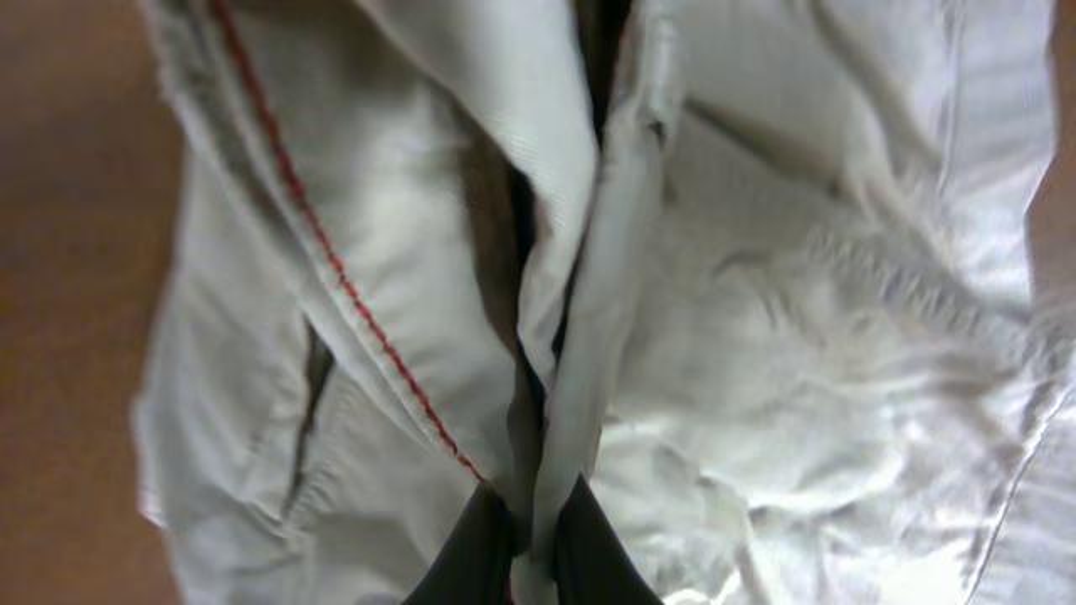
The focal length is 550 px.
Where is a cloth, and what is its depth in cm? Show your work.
Position in the image: (804, 384)
Endpoints: (163, 301), (1029, 301)
Size in the image = 1029 - 163 = 866 px
Real size ~ 37.2 cm
Depth = focal length * real size / size in the image = 550 * 37.2 / 866 = 23.6 cm
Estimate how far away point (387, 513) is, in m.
0.249
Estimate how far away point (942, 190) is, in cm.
21.0
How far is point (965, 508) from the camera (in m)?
0.220
